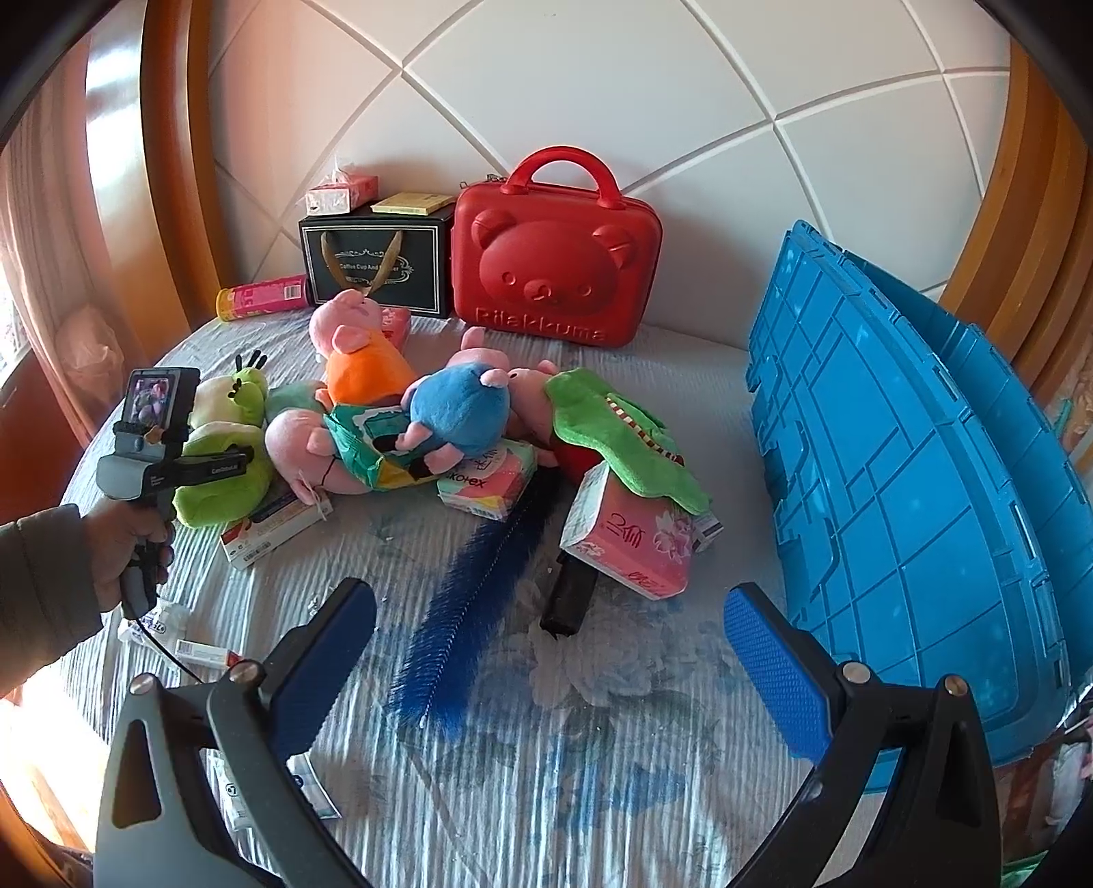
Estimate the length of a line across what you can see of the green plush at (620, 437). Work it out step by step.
Actual size ≈ 20.7 cm
Edges: (544, 382), (709, 502)
Apparent size = sqrt((709 - 544)^2 + (502 - 382)^2) = 204 px
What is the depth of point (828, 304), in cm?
32.2
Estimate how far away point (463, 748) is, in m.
0.291
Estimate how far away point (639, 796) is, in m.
0.273
